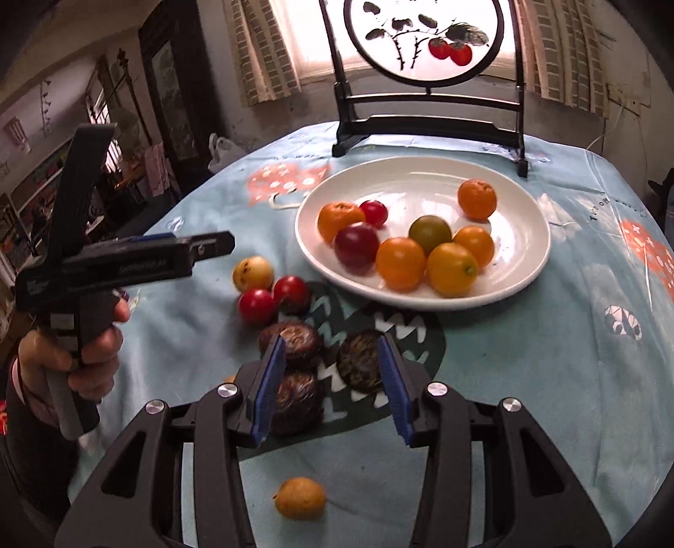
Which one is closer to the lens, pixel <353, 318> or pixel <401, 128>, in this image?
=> pixel <353, 318>
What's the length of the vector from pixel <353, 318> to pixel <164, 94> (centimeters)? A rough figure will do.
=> 192
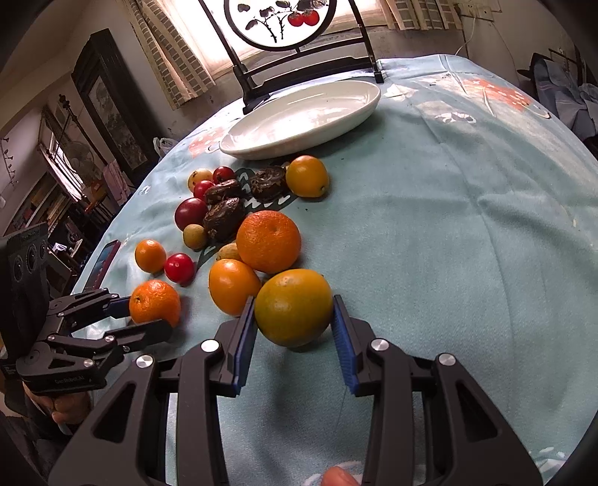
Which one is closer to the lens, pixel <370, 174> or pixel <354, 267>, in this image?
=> pixel <354, 267>
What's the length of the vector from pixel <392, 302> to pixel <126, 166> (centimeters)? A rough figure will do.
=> 218
